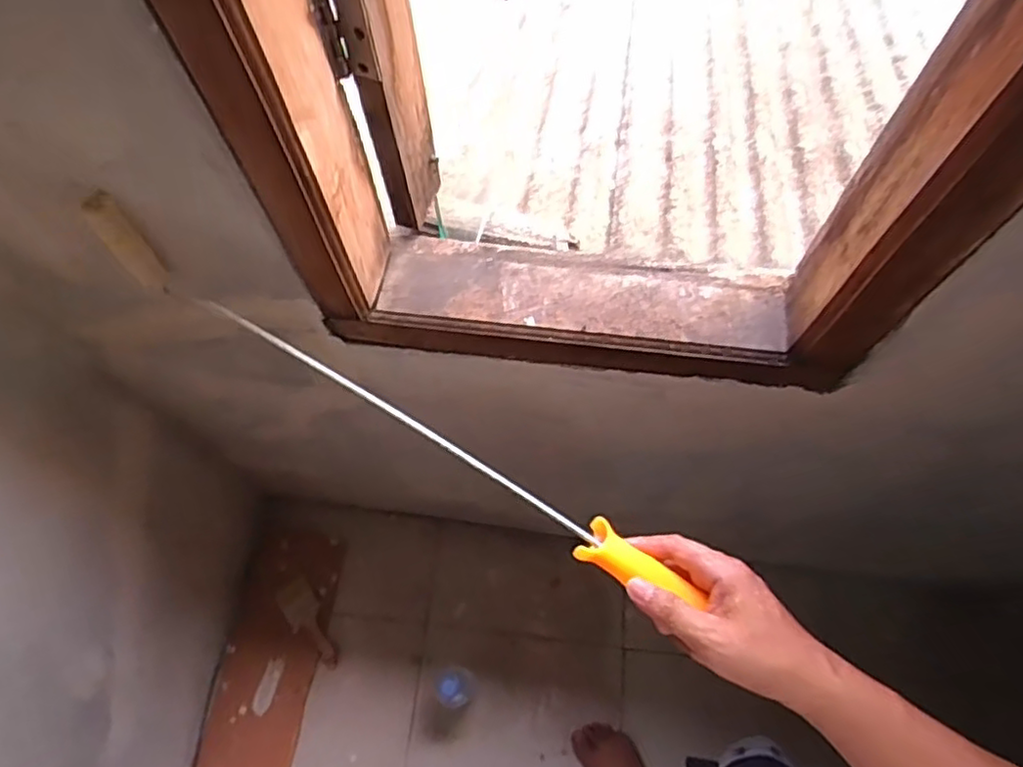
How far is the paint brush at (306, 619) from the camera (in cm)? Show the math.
Edge pixels: (287, 582), (334, 666)
Actual size across the view ≈ 19.6 cm
Size in pixels = √((334 - 287)² + (666 - 582)²) = 96 px
Focal length ≈ 660 px
Distance = focal length · actual size / size in pixels = 660 · 19.6 / 96 = 134.8 cm
